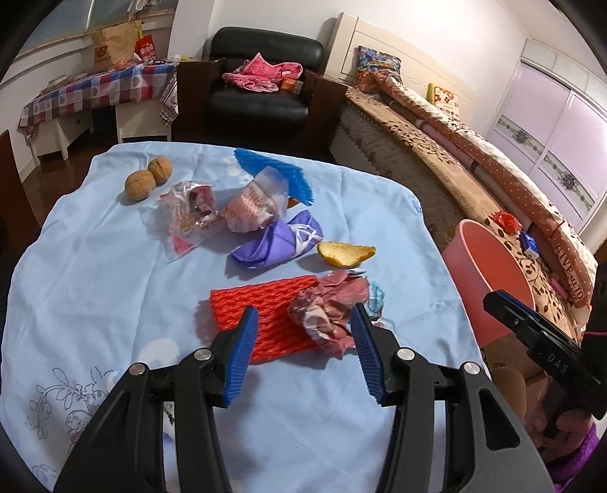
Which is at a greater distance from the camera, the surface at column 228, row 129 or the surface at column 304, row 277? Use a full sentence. In terms of distance to the camera, between the surface at column 228, row 129 and the surface at column 304, row 277 the larger belongs to the surface at column 228, row 129.
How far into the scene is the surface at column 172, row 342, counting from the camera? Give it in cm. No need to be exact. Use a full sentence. The camera is separated from the surface at column 172, row 342 by 14 centimeters.
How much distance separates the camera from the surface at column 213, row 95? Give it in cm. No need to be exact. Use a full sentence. Looking through the camera, the surface at column 213, row 95 is about 94 centimeters away.
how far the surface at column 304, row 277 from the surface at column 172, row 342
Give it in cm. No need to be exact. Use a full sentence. The estimated distance from the surface at column 172, row 342 to the surface at column 304, row 277 is 12 centimeters.
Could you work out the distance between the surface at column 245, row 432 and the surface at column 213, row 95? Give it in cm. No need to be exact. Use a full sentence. A string stretched from the surface at column 245, row 432 to the surface at column 213, row 95 would measure 131 centimeters.
